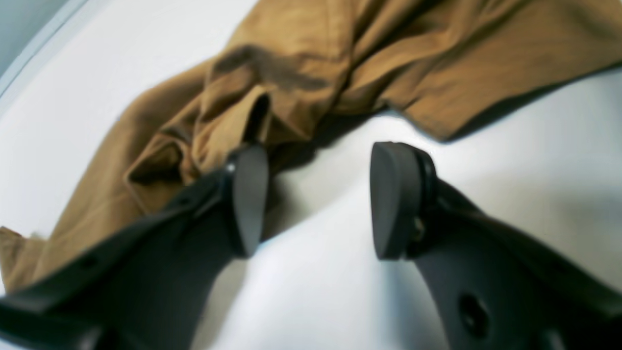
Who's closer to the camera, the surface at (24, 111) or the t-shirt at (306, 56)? The t-shirt at (306, 56) is nearer.
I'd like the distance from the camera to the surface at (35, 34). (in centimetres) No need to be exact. Depth: 39 cm.
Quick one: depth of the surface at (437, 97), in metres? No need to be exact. I'd estimate 0.15 m.
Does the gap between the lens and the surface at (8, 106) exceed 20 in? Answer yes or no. no
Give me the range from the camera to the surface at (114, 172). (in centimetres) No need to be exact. The surface at (114, 172) sits about 16 cm away.
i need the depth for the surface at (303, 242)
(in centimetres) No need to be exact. Somewhere near 15 cm.
